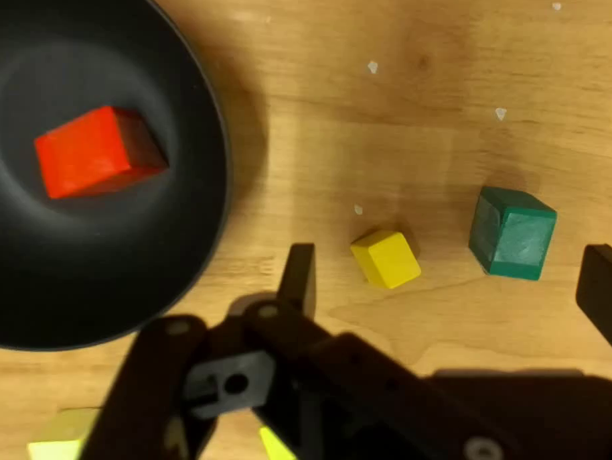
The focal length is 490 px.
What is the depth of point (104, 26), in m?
0.224
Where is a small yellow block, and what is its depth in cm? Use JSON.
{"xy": [387, 259], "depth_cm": 26.3}
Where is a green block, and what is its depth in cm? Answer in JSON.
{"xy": [517, 235], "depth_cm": 24.0}
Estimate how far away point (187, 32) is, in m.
0.241
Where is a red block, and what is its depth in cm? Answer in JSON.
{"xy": [92, 152], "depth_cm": 21.9}
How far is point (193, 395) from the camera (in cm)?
9.5
